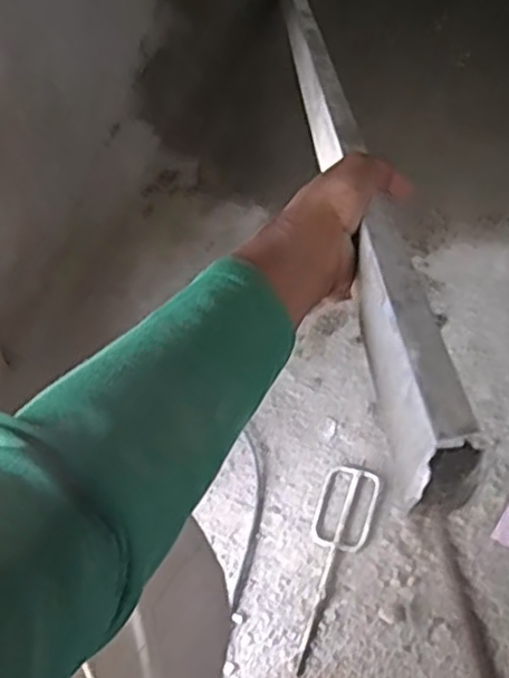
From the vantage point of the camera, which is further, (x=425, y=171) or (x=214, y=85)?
(x=214, y=85)

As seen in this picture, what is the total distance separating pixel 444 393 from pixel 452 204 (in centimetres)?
85.3

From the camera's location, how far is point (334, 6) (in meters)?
1.473

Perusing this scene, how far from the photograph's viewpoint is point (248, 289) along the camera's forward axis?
43.2 centimetres

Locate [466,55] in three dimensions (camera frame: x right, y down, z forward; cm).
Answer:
(38.5, -51.7, 137.5)

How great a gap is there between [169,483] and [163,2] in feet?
4.685

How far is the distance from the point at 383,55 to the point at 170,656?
4.004ft

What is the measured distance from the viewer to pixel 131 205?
1.204 m

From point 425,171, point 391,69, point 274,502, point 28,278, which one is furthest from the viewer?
point 391,69

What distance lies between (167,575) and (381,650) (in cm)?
42.5

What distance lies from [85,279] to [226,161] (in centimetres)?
31.7

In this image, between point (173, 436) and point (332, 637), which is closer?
point (173, 436)

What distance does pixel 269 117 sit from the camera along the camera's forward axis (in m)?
1.263

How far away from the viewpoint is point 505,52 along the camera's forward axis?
137.1cm

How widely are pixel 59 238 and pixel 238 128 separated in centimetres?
36.8

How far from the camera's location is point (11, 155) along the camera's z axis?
1021 millimetres

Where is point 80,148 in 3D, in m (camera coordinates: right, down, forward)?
(-0.271, -0.296, 1.167)

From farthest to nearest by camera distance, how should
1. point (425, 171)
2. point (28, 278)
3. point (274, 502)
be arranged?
point (425, 171)
point (28, 278)
point (274, 502)

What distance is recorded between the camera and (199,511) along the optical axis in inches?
33.60

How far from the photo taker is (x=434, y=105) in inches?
51.15

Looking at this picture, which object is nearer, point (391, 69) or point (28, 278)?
point (28, 278)

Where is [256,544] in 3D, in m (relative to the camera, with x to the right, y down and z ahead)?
(0.002, 0.232, 0.829)

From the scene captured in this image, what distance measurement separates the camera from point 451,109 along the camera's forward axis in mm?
1286
